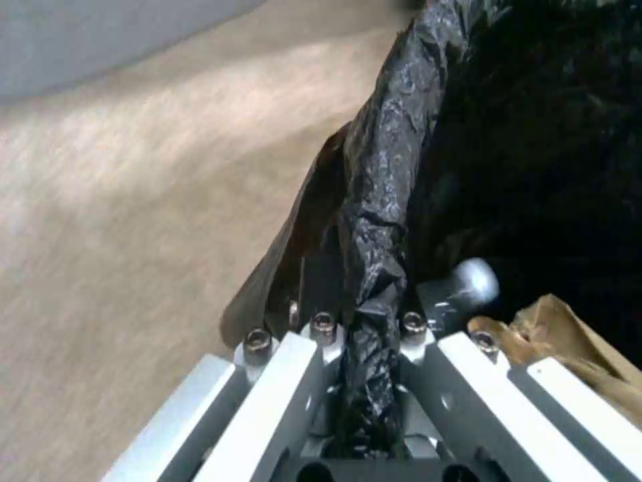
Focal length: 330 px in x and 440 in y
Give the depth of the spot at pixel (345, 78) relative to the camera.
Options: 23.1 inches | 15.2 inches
23.1 inches
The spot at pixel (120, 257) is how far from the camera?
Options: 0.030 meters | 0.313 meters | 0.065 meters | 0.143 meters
0.313 meters
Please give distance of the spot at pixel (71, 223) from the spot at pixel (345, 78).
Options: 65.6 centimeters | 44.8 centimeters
44.8 centimeters
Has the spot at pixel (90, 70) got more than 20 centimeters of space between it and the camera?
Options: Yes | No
Yes
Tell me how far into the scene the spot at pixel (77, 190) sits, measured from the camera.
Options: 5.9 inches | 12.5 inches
12.5 inches
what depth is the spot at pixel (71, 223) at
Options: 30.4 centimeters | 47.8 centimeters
30.4 centimeters
